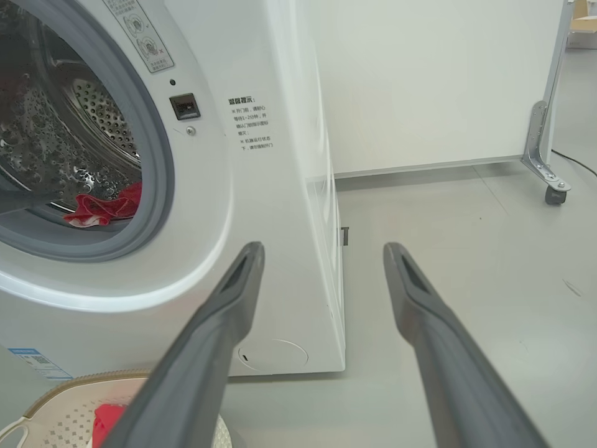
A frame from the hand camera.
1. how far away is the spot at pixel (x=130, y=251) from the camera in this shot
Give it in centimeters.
Approximately 35.6 centimeters
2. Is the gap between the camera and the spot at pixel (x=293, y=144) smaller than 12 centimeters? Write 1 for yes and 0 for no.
0
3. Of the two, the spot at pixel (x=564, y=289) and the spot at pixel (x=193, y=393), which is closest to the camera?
The spot at pixel (x=193, y=393)
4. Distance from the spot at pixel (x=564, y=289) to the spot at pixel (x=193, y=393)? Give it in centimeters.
Approximately 69.4 centimeters
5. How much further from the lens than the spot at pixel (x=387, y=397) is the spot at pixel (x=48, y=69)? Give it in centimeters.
Approximately 9.1 centimeters
